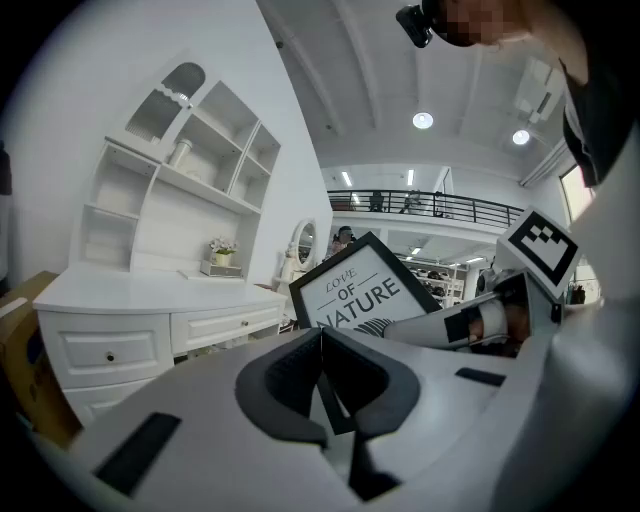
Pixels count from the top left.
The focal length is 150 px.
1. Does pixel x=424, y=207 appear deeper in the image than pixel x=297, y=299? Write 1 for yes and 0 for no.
1
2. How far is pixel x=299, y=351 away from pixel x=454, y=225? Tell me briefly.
The distance is about 5044mm.
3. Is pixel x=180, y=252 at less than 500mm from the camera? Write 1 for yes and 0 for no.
0
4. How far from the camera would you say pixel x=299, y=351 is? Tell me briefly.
75mm from the camera.
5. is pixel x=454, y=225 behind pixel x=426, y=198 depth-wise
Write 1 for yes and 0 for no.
0
